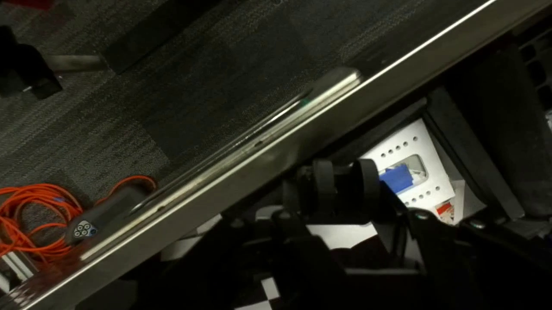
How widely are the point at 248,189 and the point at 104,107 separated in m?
0.925

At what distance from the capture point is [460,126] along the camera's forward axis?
0.627 feet

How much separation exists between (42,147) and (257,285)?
100.1 centimetres

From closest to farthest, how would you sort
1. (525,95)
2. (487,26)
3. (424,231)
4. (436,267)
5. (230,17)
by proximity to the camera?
(436,267)
(424,231)
(487,26)
(525,95)
(230,17)

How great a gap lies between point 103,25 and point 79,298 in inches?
34.83

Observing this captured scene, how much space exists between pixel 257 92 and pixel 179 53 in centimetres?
24.0

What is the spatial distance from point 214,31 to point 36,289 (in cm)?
78.4

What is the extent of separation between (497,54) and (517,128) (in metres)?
0.050

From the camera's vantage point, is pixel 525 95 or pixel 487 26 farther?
pixel 525 95

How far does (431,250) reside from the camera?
97mm

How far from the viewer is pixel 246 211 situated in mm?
203

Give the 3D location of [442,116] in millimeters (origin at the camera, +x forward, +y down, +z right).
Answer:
(192, -24, 100)

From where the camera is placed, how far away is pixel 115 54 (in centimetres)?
82.6

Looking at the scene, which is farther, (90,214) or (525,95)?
(90,214)

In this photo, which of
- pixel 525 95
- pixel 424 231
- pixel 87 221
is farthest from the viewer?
pixel 87 221

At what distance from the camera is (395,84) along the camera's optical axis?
0.150 metres

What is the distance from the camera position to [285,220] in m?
0.122

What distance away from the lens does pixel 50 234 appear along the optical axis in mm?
1050

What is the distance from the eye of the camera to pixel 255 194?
195mm

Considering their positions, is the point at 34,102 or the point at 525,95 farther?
the point at 34,102

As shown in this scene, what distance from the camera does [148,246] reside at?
0.174m

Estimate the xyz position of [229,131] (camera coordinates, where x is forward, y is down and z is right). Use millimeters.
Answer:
(956, -75, -144)

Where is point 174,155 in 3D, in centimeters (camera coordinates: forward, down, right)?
(97.8, -0.4, -31.9)
